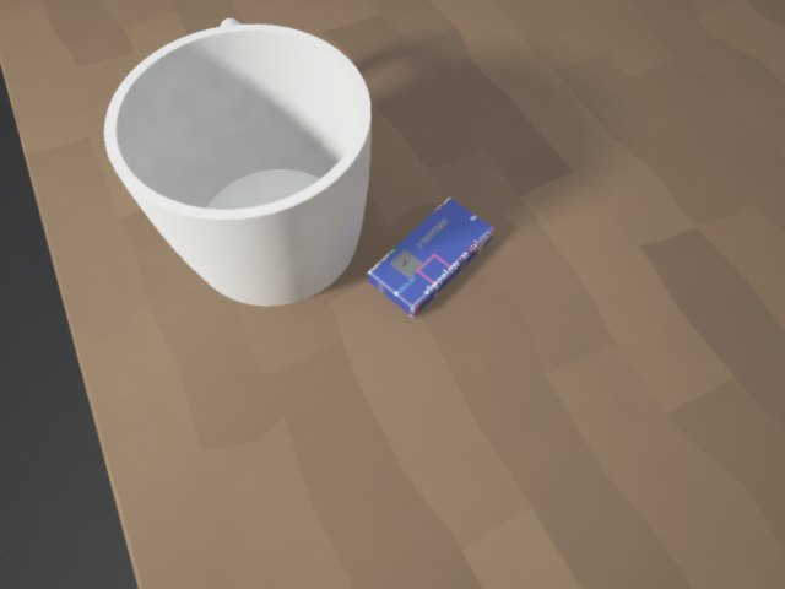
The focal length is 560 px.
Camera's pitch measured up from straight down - 27 deg
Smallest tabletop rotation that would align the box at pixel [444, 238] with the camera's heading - 40 deg
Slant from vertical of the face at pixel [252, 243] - 2 deg
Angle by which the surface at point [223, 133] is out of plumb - 7 deg
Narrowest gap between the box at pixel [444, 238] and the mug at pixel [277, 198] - 0.5in
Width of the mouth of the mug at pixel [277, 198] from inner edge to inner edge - 3.6in
